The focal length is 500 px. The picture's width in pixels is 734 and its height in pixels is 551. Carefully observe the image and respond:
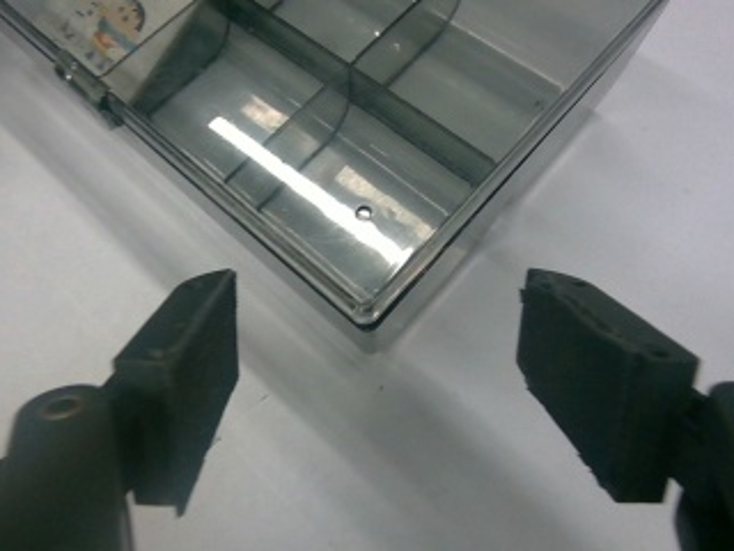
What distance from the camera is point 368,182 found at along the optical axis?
16.6 cm

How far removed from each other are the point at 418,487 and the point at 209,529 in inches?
2.26

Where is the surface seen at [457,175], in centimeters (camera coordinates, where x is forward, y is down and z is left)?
(16.5, -3.3, -2.9)

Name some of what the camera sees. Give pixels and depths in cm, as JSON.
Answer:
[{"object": "small latch", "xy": [86, 88], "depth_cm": 12.9}, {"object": "dark inner dividers", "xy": [345, 88], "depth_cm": 16.4}]

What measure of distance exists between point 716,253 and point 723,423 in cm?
11.4

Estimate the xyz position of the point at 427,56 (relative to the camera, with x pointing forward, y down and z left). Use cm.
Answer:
(18.2, -8.0, -2.2)

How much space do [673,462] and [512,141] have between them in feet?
0.399

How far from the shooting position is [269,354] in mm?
148

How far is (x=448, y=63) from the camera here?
181mm

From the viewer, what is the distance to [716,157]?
0.166 m

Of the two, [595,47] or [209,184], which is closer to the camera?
[209,184]

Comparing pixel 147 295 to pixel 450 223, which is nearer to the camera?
pixel 450 223

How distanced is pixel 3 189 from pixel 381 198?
0.135 meters

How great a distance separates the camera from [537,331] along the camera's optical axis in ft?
0.312

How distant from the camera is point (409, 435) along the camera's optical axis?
5.49 inches

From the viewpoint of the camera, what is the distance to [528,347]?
9.9cm

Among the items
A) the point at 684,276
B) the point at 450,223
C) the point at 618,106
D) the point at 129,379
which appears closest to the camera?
the point at 129,379

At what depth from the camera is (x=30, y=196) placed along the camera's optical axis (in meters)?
0.169
